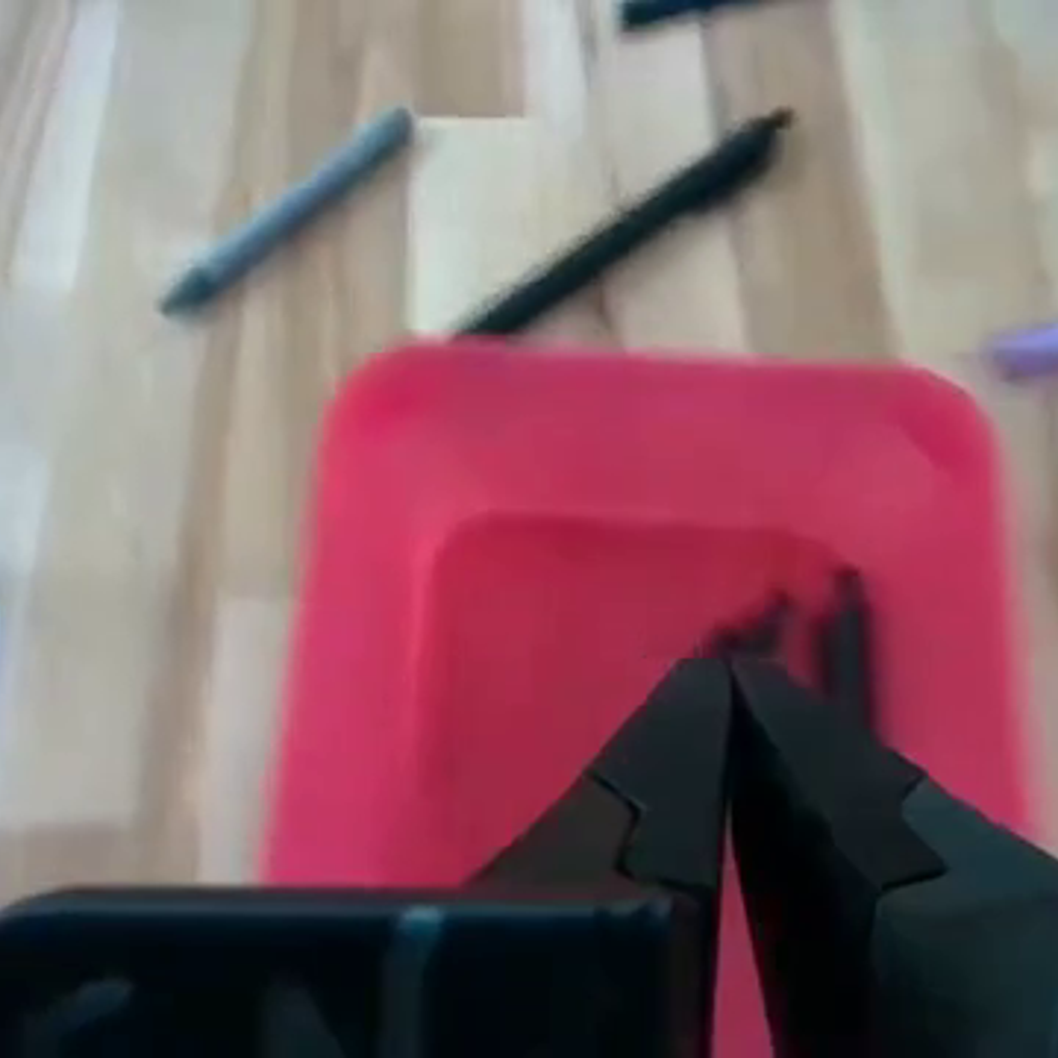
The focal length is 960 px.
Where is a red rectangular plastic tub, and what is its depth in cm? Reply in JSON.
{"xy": [577, 501], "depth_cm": 24.4}
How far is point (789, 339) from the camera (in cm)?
27.4
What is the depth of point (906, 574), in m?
0.239
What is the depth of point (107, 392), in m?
0.254
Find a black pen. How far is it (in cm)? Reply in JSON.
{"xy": [700, 186], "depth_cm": 28.3}
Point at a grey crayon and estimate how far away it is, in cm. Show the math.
Pixel: (383, 136)
Edges: (166, 314), (410, 116)
Apparent span = √((410 − 166)² + (314 − 116)²) = 314 px
Real span ≈ 9.3 cm
Distance from the camera = focal length × real span ÷ apparent span = 960 × 9.3 ÷ 314 = 28.4 cm
